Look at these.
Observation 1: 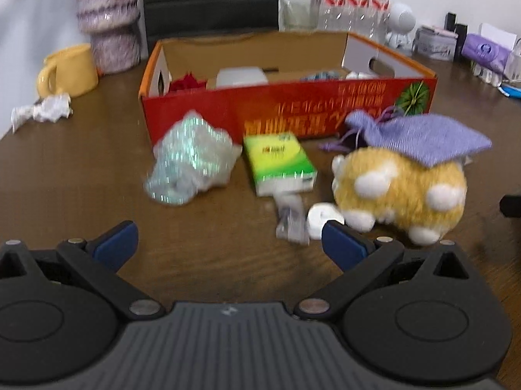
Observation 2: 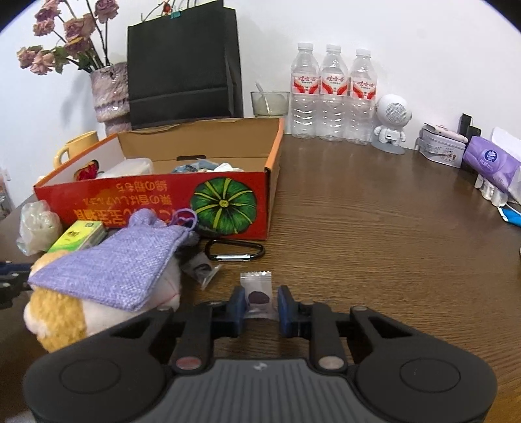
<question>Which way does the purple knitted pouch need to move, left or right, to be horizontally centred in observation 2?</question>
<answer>Right.</answer>
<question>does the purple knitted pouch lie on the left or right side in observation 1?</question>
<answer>Right.</answer>
